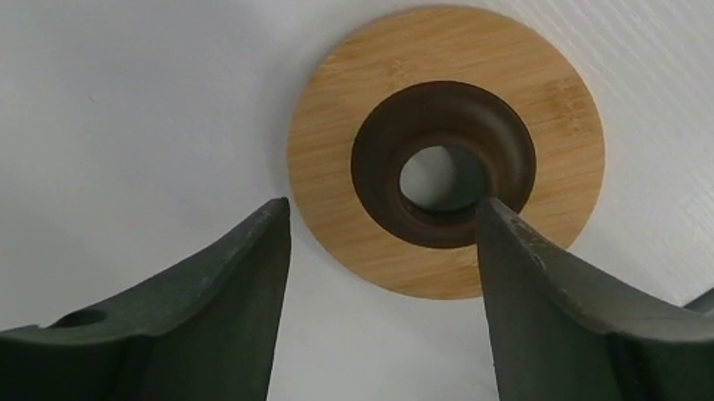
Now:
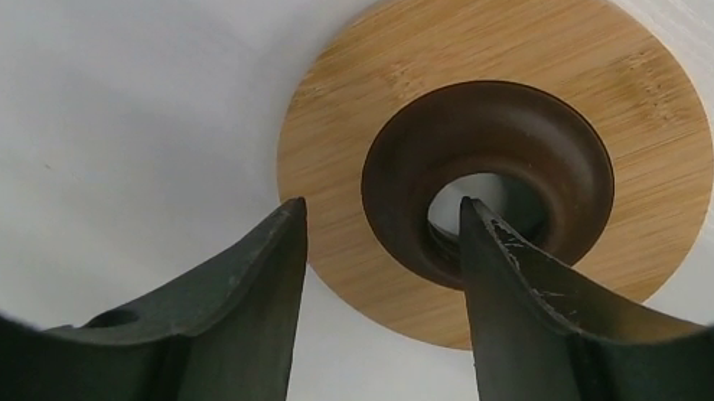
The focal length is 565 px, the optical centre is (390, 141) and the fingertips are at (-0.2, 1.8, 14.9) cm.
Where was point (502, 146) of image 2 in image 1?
[464, 129]
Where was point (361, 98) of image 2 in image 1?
[366, 80]
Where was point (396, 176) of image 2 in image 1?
[381, 142]
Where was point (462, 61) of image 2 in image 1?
[444, 65]
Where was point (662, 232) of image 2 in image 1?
[564, 215]
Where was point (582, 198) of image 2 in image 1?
[512, 178]
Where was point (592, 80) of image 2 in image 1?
[530, 94]
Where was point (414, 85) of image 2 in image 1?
[407, 77]
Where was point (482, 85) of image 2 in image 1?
[455, 85]
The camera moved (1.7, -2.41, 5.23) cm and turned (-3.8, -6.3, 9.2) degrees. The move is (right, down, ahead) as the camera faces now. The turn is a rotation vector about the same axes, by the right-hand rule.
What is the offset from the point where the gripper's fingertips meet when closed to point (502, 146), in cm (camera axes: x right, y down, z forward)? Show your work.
Match in image 1: (464, 129)
Lens distortion: small
With the camera's turn undone = (464, 129) rotated by (3.8, 6.3, -9.2) degrees = (523, 74)
Shift in y = 74 − 146 = -72 px
Pixels from centre = 74 − 141 = -67 px
Depth = (focal length × move down − pixels from centre × move ahead) / shift = (565 × (-2.41) − (-67) × 5.23) / (-72) = (-1361.65 − (-350.41)) / (-72) = -1011.24 / (-72) = 14.0 cm
Right of the camera = (x − centre x) × depth / focal length = (502 − 390) × 14.0 / 565 = 2.8 cm
Down from the camera = (y − centre y) × depth / focal length = (146 − 141) × 14.0 / 565 = 0.1 cm
From the fingertips = (right, down, depth) − fingertips = (2.8, 0.1, 14.0) − (-0.2, 1.8, 14.9) = (3.0, -1.7, -0.9) cm
Is that point where the fingertips would close? maybe
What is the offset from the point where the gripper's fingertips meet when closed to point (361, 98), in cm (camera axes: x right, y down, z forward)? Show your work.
Match in image 1: (366, 80)
Lens distortion: small
With the camera's turn undone = (366, 80) rotated by (3.8, 6.3, -9.2) degrees = (415, 42)
Shift in y = 42 − 98 = -56 px
Pixels from centre = 42 − 141 = -99 px
Depth = (focal length × move down − pixels from centre × move ahead) / shift = (565 × (-2.41) − (-99) × 5.23) / (-56) = (-1361.65 − (-517.77)) / (-56) = -843.88 / (-56) = 15.1 cm
Right of the camera = (x − centre x) × depth / focal length = (361 − 390) × 15.1 / 565 = -0.8 cm
Down from the camera = (y − centre y) × depth / focal length = (98 − 141) × 15.1 / 565 = -1.1 cm
From the fingertips = (right, down, depth) − fingertips = (-0.8, -1.1, 15.1) − (-0.2, 1.8, 14.9) = (-0.6, -2.9, 0.2) cm
Is that point where the fingertips would close? no
